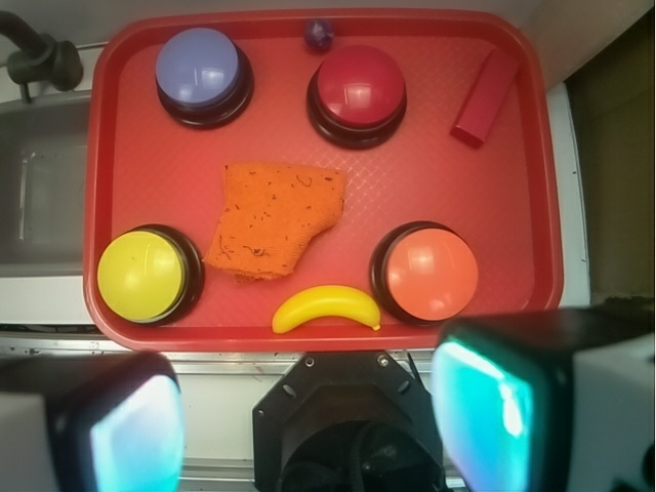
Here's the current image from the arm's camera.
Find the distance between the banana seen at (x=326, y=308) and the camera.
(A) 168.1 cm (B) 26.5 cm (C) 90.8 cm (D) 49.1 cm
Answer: (B)
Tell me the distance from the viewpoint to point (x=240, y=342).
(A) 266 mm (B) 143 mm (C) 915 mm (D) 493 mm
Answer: (A)
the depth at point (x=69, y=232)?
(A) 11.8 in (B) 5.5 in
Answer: (A)
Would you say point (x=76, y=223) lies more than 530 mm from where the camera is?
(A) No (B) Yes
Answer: (A)
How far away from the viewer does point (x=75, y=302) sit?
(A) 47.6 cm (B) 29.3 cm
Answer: (B)
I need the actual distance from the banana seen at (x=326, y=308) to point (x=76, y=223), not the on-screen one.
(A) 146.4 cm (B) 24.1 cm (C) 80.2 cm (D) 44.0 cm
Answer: (B)
